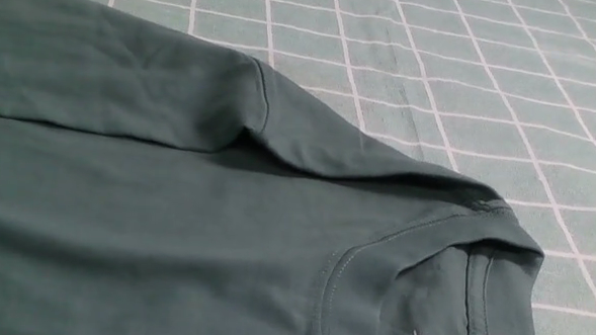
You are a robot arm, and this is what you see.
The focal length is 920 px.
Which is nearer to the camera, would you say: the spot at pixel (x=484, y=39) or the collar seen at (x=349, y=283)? The collar seen at (x=349, y=283).
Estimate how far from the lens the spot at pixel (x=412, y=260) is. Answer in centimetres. 38.0 centimetres.
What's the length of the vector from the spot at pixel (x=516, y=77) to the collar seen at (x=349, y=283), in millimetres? 273 millimetres.
